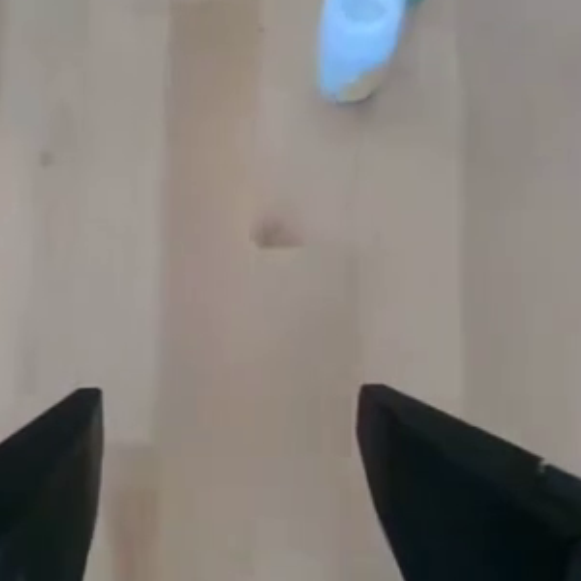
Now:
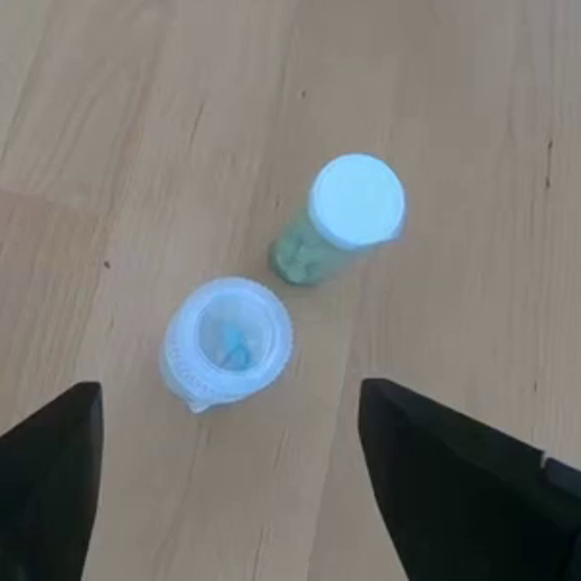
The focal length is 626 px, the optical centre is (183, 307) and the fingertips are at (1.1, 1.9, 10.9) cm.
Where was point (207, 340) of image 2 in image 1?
[350, 9]
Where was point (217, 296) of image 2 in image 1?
out of view
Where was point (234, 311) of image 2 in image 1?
out of view
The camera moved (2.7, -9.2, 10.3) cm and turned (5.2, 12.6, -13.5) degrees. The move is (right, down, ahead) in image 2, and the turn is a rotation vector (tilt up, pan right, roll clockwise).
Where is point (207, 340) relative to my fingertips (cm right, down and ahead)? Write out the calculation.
Match in image 1: (350, 9)
Lens distortion: small
Corrected for the turn = (350, 9) rotated by (-5.2, -12.6, 13.5) degrees = (259, 114)
Disparity in y = 114 − 340 = -226 px
Pixels from centre = 114 − 307 = -193 px
Depth = (focal length × move down − pixels from centre × move ahead) ÷ disparity = (626 × (-9.2) − (-193) × 10.3) ÷ (-226) = (-5759.2 − (-1987.9)) ÷ (-226) = -3771.3 ÷ (-226) = 16.7 cm
Right of the camera = (x − centre x) × depth ÷ focal length = (207 − 183) × 16.7 ÷ 626 = 0.6 cm
Down from the camera = (y − centre y) × depth ÷ focal length = (340 − 307) × 16.7 ÷ 626 = 0.9 cm
From the fingertips = (right, down, depth) − fingertips = (0.6, 0.9, 16.7) − (1.1, 1.9, 10.9) = (-0.5, -1.0, 5.8) cm
If I closed now, would that point be between the fingertips? no
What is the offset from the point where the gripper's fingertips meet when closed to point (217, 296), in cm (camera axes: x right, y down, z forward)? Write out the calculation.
Match in image 1: out of view, so can't triangulate
Depth by eye ≈ 16.6 cm
Right of the camera = (x − centre x) × depth ÷ focal length = (217 − 183) × 16.6 ÷ 626 = 0.9 cm
Down from the camera = (y − centre y) × depth ÷ focal length = (296 − 307) × 16.6 ÷ 626 = -0.3 cm
From the fingertips = (right, down, depth) − fingertips = (0.9, -0.3, 16.6) − (1.1, 1.9, 10.9) = (-0.2, -2.2, 5.7) cm
If I closed now, would that point be between the fingertips? no
